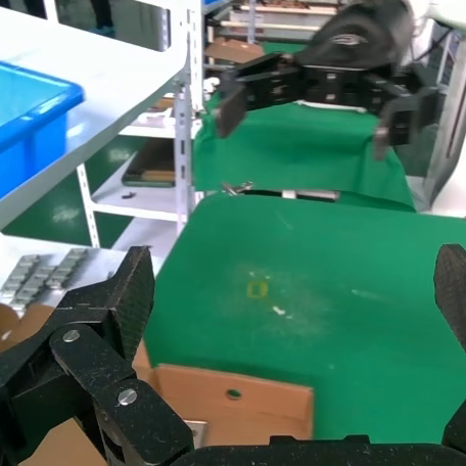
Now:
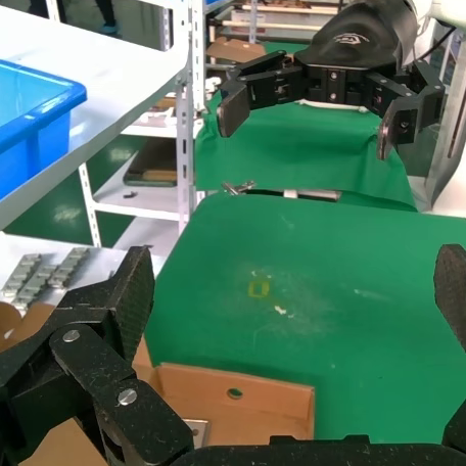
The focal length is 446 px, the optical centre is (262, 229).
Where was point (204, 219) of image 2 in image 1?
[203, 219]
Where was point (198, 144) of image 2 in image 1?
[197, 145]
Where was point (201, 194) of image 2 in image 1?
[200, 195]
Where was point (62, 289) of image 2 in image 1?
[61, 290]
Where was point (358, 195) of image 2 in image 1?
[356, 195]
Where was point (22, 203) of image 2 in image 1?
[21, 204]
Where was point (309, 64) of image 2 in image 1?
[306, 65]
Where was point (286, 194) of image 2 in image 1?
[285, 195]
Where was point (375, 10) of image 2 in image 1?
[372, 11]
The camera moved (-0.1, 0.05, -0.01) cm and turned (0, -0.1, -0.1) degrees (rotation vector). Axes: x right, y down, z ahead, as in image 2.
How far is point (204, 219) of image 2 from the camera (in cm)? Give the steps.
In image 1: (203, 219)
Lens distortion: small
Without the rotation = (203, 219) rotated by (0, 0.1, 0.1) degrees = (204, 219)
Disparity in x = 204 - 204 = 0 px, too small to triangulate
Depth ≈ 85.0 cm
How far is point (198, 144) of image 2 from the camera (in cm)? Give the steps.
In image 1: (197, 145)
Lens distortion: small
Without the rotation = (197, 145) rotated by (0, 0.1, 0.1) degrees = (198, 145)
Disparity in y = 145 - 144 = 1 px, too small to triangulate
Depth ≈ 140.3 cm
